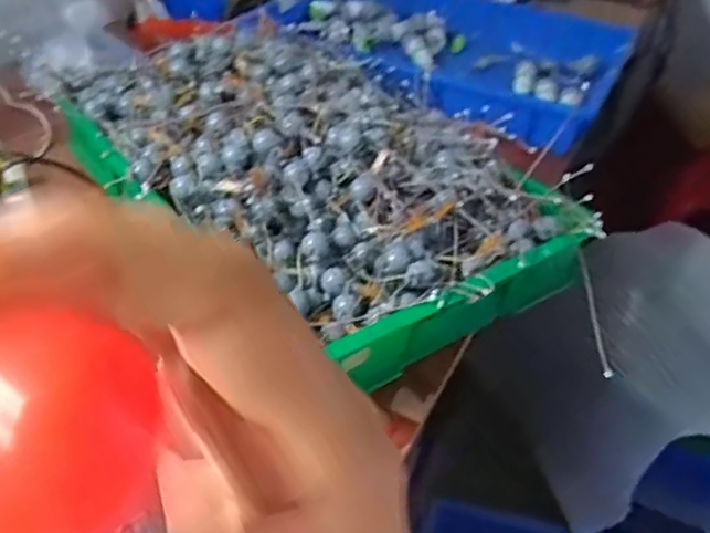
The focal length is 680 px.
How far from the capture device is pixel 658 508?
3.632ft

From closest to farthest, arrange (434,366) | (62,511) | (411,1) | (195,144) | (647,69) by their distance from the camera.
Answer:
(62,511) → (434,366) → (195,144) → (411,1) → (647,69)

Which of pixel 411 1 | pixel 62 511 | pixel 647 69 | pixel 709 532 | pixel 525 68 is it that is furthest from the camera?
pixel 647 69

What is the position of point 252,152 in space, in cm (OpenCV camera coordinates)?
(-10.8, -12.0, 70.5)

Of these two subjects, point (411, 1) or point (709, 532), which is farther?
point (411, 1)

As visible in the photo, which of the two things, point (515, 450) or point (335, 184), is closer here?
point (335, 184)

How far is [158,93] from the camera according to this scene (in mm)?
807

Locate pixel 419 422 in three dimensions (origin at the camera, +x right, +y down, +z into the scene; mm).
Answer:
(55, 136, 598)

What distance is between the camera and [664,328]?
4.118 feet

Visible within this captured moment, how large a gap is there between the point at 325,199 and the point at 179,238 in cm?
61.2

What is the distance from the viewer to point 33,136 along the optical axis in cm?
97.0

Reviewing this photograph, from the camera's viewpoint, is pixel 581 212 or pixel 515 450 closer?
pixel 581 212

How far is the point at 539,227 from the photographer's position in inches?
28.58

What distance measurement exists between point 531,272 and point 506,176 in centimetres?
13.1

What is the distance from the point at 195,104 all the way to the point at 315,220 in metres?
0.264

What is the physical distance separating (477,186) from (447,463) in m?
0.961

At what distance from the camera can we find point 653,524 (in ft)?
3.662

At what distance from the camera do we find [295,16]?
133.9cm

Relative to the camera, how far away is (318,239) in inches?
25.45

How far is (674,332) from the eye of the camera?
1.244m

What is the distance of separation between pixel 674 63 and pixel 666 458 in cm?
183.8

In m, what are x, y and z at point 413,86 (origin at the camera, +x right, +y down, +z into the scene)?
(0.077, -0.237, 0.907)

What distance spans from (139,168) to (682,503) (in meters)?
0.960
